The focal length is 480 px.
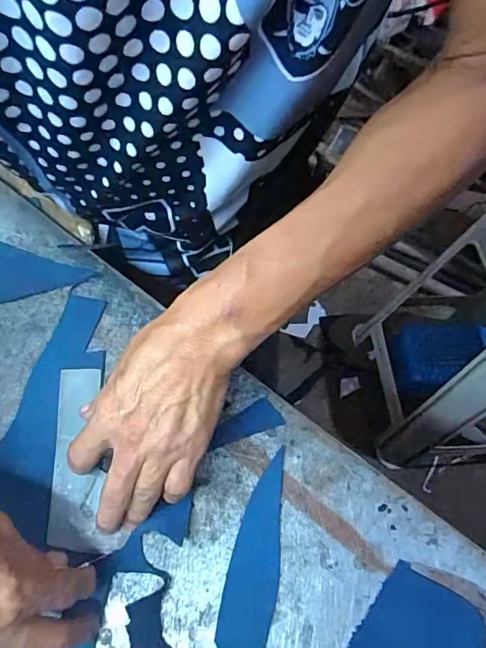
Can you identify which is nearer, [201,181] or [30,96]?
[30,96]

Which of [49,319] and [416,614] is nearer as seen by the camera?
[416,614]

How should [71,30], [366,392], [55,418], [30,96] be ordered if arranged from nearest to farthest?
1. [71,30]
2. [30,96]
3. [55,418]
4. [366,392]

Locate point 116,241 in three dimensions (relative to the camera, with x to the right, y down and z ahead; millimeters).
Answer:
(-126, -79, 473)

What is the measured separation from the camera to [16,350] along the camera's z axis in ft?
1.264

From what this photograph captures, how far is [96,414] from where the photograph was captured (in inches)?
11.59

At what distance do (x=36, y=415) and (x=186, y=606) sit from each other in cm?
18.3

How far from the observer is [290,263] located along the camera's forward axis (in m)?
0.291

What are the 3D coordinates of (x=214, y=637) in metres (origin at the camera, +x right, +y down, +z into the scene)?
(-0.020, 0.216, 0.306)

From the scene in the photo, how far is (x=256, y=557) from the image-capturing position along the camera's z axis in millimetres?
331

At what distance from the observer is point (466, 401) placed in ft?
3.144

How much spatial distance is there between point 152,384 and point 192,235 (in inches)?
6.58

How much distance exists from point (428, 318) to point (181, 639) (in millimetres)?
1365

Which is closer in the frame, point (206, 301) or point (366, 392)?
point (206, 301)

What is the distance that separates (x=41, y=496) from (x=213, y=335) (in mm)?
186

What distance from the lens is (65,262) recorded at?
1.370 ft

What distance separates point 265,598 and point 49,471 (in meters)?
0.185

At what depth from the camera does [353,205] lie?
0.930 ft

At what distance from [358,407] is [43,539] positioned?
1.078m

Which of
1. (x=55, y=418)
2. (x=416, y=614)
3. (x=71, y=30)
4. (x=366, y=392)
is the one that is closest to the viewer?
(x=71, y=30)

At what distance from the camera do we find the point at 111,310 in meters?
0.403

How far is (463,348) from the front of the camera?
4.372 feet

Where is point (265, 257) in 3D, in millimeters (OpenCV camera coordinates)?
(13, -38, 291)
